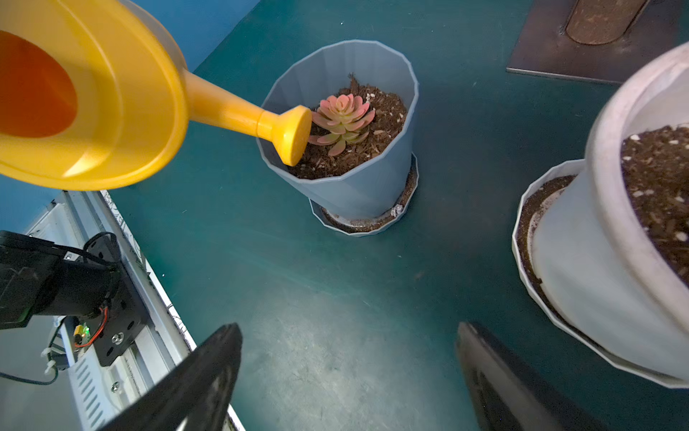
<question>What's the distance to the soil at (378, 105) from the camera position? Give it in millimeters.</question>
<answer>239 mm.</answer>
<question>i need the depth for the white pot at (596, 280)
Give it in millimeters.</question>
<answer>142 mm.</answer>
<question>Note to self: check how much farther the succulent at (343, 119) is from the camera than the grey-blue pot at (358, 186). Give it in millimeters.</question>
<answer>35 mm.</answer>
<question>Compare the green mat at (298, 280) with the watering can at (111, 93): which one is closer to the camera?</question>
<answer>The watering can.</answer>
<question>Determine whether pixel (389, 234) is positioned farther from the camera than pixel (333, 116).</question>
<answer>Yes.</answer>
